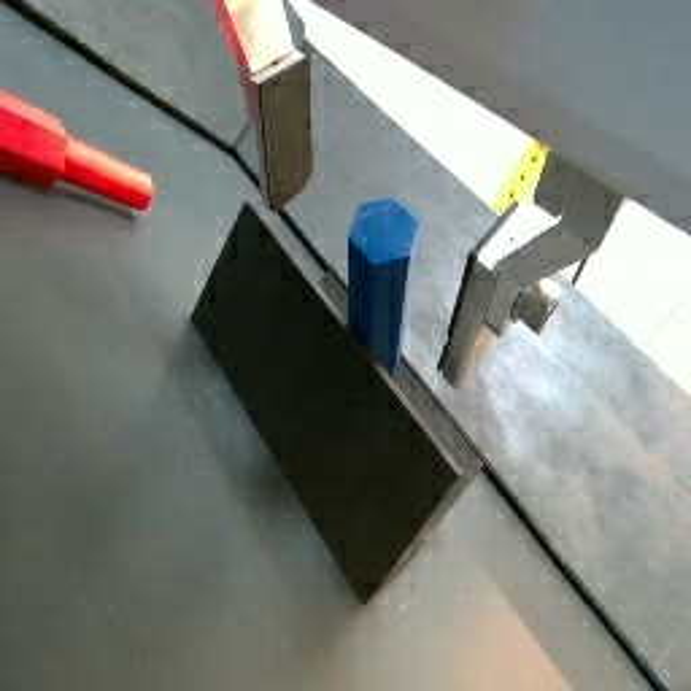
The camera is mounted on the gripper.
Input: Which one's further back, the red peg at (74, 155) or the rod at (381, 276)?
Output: The red peg.
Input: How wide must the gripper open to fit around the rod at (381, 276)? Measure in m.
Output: 0.019 m.
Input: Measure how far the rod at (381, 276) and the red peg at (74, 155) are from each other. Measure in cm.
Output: 14.7 cm.
